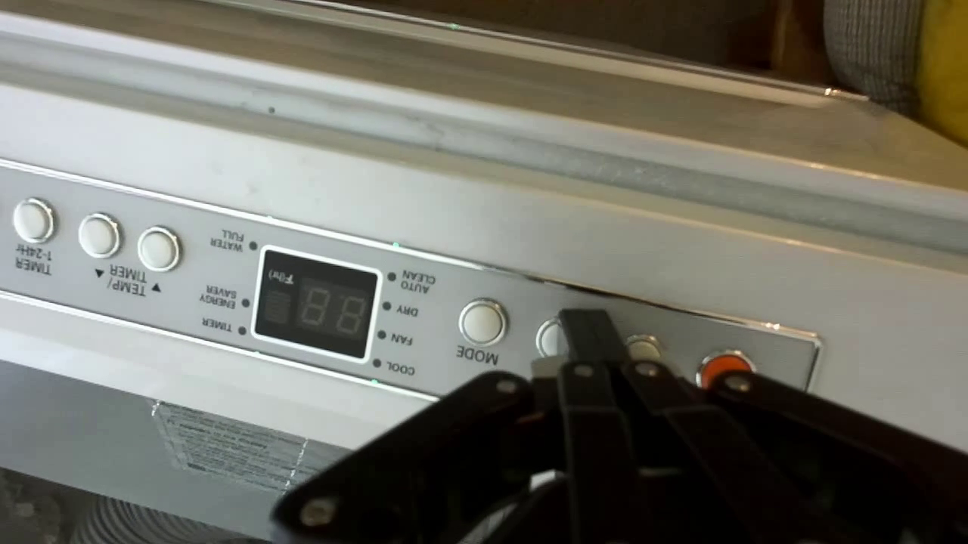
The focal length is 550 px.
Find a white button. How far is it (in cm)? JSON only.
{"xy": [32, 212], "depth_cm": 19.5}
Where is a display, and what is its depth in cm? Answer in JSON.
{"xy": [318, 292], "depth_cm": 18.7}
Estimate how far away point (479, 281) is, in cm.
18.0
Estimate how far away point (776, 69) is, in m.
0.56
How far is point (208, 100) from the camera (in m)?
0.20
